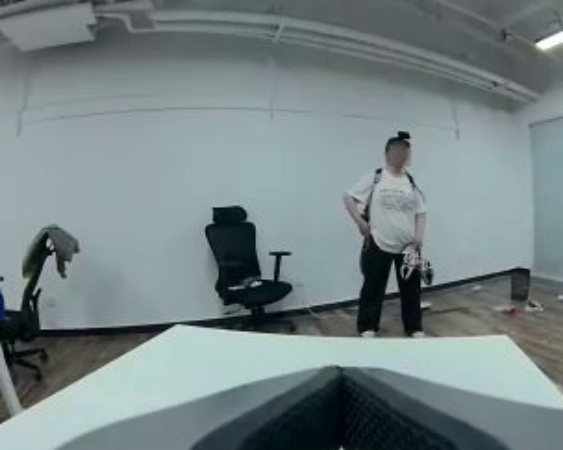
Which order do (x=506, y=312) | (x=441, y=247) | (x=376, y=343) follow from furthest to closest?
1. (x=441, y=247)
2. (x=506, y=312)
3. (x=376, y=343)

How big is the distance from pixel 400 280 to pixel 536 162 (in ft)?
10.585

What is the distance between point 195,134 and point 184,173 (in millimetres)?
364

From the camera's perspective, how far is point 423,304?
2653 mm

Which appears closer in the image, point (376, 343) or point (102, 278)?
point (376, 343)

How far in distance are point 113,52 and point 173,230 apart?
1.786 metres

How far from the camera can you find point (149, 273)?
8.066ft

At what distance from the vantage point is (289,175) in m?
2.672

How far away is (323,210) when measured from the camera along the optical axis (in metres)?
2.746

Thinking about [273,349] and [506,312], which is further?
[506,312]

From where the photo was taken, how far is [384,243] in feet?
6.385

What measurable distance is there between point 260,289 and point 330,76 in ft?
7.321

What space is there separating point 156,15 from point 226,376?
2564mm

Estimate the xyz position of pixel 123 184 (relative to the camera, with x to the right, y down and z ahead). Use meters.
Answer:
(-1.404, -0.361, 2.392)

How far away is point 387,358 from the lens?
0.507 meters

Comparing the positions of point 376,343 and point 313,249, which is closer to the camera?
point 376,343

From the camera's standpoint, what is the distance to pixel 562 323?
1.640m

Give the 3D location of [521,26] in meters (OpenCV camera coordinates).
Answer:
(2.968, -2.697, 2.376)

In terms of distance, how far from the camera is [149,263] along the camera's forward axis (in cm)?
245.6

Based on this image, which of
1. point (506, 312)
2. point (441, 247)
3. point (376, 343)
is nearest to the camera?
point (376, 343)

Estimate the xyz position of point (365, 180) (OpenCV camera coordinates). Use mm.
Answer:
(628, -343, 2028)

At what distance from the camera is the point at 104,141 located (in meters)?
2.345

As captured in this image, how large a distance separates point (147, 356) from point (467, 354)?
70.0 centimetres
